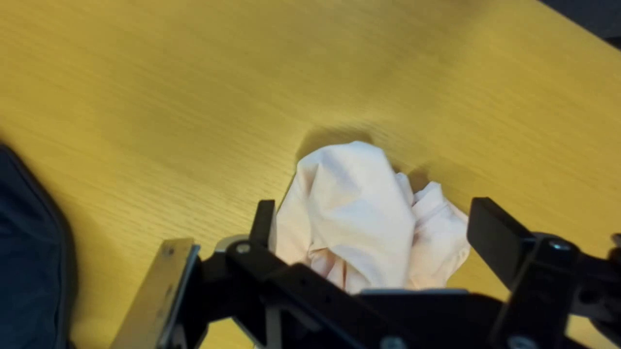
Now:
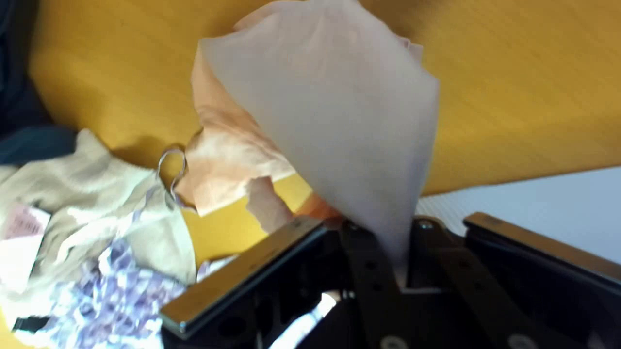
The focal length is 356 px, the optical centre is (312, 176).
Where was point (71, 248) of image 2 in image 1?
out of view
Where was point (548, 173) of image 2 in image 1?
out of view
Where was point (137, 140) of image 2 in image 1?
out of view
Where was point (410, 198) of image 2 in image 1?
moved
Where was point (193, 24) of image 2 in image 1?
hidden
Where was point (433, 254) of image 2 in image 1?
on the gripper
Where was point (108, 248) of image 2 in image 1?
out of view
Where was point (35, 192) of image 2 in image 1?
out of view
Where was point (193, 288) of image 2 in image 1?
on the gripper
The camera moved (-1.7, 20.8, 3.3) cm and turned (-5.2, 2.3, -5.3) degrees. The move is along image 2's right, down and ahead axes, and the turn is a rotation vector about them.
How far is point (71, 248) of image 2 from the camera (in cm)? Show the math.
Same point in image 1: out of view, so can't triangulate
Depth by eye ≈ 38.5 cm
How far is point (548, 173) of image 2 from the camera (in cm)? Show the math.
Same point in image 1: out of view, so can't triangulate
Depth by eye ≈ 38.6 cm
